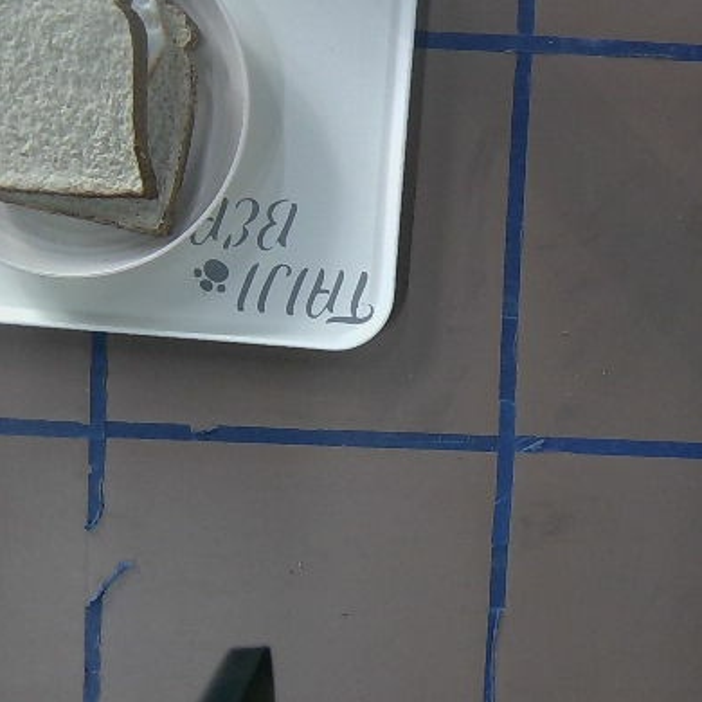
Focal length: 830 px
You point straight at the bread located at [51, 76] after moving 22.6 centimeters left and 18.0 centimeters up.
For the fingertips to be even with the bread located at [51, 76], the arm must advance 29.0 centimeters.
